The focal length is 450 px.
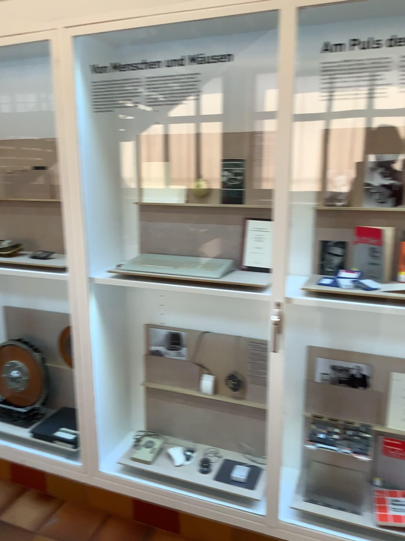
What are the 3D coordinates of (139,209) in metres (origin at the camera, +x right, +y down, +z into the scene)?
(-0.31, -0.27, 2.20)

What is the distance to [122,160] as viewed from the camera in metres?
2.16

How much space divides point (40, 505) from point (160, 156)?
1.80 m

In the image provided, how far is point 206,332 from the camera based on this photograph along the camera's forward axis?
222 cm

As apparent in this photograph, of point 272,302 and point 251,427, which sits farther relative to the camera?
point 251,427

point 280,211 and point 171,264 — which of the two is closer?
point 280,211

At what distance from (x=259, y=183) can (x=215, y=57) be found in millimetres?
583

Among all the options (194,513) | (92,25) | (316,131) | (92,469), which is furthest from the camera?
(92,469)

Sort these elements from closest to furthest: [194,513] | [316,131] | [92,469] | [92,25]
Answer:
[92,25] → [316,131] → [194,513] → [92,469]

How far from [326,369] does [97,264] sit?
1162mm

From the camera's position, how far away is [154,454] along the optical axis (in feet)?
7.16

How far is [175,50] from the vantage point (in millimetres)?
1990

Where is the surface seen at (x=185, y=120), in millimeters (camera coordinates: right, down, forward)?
(-73, -659, 2051)

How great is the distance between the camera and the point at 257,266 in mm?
1963

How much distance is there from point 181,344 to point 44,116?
1372mm

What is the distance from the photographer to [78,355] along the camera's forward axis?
2057 mm

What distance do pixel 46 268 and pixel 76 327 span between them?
12.9 inches

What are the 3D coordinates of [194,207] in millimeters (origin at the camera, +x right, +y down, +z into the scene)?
(-35, -265, 2066)

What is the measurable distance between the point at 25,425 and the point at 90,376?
0.67 metres

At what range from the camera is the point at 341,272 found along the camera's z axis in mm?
1833

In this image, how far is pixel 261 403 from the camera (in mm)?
2123

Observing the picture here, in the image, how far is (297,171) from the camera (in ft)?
6.30

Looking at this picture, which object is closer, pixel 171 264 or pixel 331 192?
pixel 331 192
